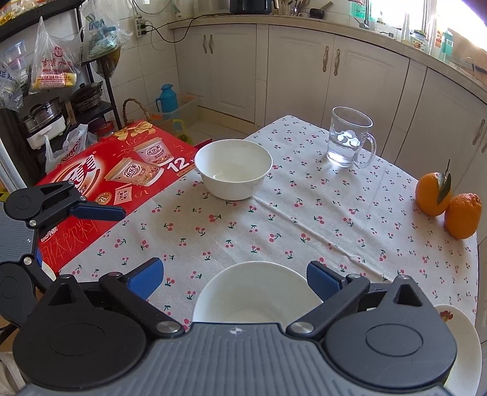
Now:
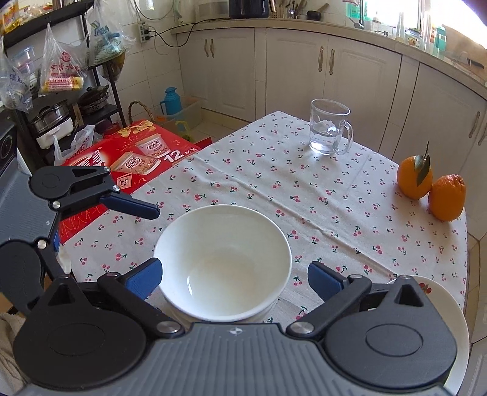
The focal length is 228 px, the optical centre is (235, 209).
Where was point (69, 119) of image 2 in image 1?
[61, 117]
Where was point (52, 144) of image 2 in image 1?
[43, 144]
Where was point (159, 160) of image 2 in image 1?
[162, 169]
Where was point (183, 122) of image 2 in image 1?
[180, 121]
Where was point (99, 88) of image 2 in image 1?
[93, 85]
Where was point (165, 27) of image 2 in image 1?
[162, 22]
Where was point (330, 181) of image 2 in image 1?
[352, 199]
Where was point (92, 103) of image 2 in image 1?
[85, 101]
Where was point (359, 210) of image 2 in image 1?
[382, 231]
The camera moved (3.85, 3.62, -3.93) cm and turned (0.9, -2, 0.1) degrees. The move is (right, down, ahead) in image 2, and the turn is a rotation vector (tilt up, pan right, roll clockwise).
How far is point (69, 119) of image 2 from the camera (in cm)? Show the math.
In image 1: (61, 117)
Lens distortion: too large to triangulate
Depth by eye ≈ 89.8 cm
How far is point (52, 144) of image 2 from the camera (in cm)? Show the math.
In image 1: (43, 144)
Lens distortion: too large to triangulate
Depth by eye ≈ 86.5 cm
